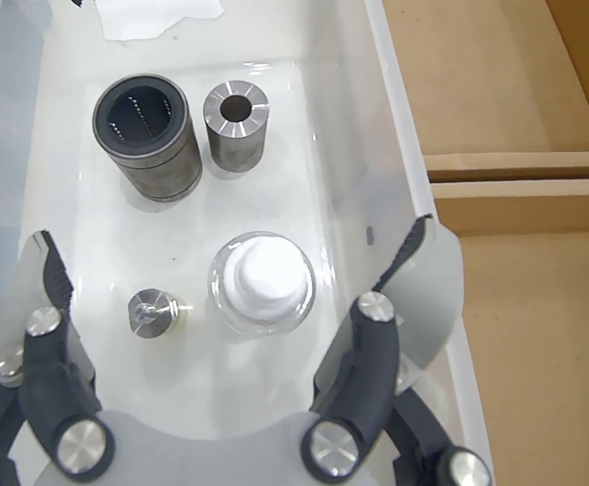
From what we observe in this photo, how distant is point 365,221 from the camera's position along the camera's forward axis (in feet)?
0.603

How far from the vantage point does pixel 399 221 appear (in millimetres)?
150

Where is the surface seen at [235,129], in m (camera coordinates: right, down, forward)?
(-0.033, -0.063, 0.182)

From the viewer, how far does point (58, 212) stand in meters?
0.206

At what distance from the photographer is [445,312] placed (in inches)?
3.70

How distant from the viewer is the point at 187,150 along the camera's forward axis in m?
0.175

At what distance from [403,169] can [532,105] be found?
0.196 m

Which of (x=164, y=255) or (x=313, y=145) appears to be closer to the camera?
(x=164, y=255)

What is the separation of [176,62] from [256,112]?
100 mm

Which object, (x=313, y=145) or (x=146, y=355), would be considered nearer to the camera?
(x=146, y=355)

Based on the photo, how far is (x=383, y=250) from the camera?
0.549 ft

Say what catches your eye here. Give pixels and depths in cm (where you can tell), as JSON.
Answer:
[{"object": "shorter grey steel bushing", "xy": [237, 133], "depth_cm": 18.2}, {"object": "large dark steel bearing sleeve", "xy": [147, 143], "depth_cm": 15.4}, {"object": "clear plastic tub", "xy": [398, 92]}, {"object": "tiny steel stud", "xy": [153, 313], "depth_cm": 16.1}, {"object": "white insert", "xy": [263, 284]}]

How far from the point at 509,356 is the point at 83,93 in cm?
34.2

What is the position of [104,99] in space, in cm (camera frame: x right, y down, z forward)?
(-9.9, -7.6, 15.7)

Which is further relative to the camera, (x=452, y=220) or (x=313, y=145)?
(x=313, y=145)

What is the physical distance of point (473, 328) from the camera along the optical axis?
22.7cm

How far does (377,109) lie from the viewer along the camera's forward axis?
15.7 cm

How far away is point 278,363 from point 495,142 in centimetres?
21.4
